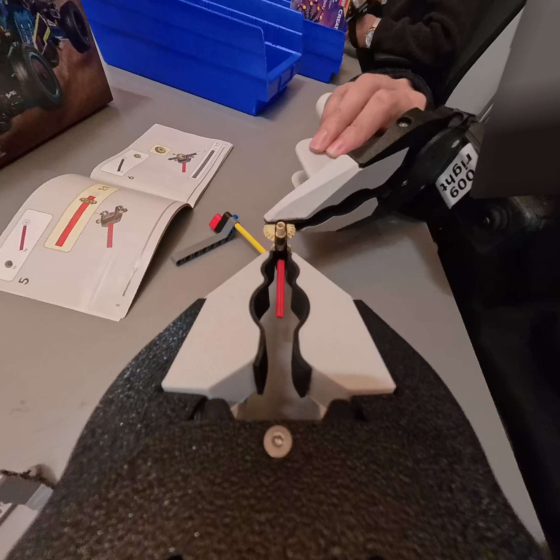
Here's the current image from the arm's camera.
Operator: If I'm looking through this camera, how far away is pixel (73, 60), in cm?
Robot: Around 25.2 centimetres.
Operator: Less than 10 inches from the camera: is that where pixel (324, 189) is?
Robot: Yes.
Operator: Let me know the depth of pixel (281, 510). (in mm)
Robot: Around 41 millimetres.
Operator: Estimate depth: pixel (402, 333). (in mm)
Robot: Around 202 millimetres.
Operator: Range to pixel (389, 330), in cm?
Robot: Around 8.3 centimetres.
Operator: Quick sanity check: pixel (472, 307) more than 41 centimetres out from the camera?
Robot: No.
